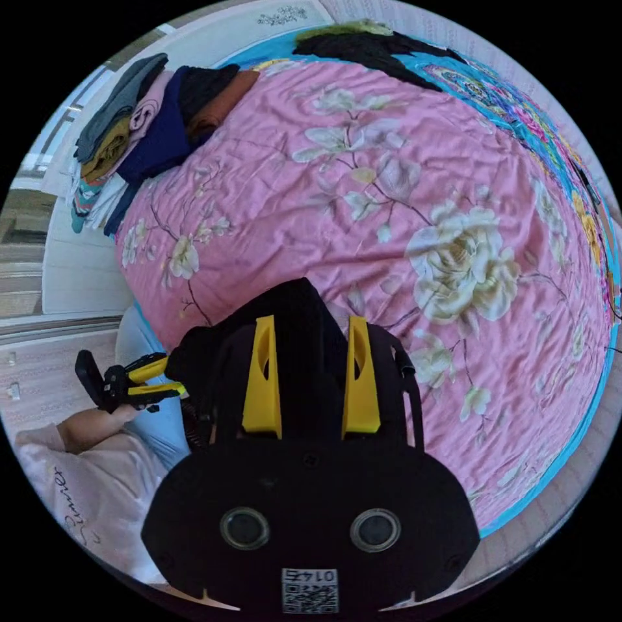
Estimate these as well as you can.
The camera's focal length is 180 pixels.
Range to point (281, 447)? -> 4.6 cm
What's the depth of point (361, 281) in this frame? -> 21.1 cm
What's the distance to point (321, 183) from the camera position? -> 21.6 cm
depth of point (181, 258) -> 27.1 cm
